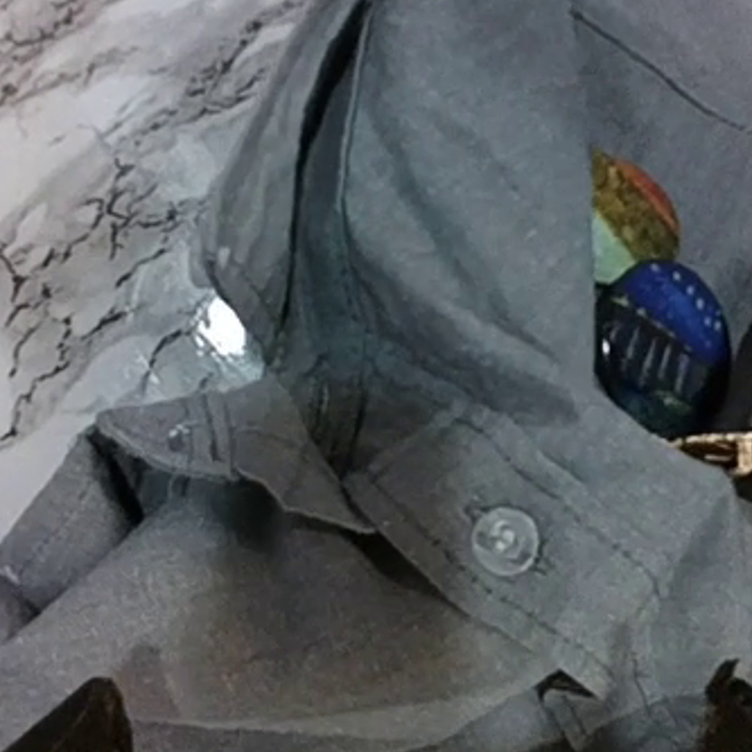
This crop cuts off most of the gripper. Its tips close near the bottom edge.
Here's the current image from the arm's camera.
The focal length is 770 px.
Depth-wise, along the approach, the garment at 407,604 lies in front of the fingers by 3.6 centimetres.
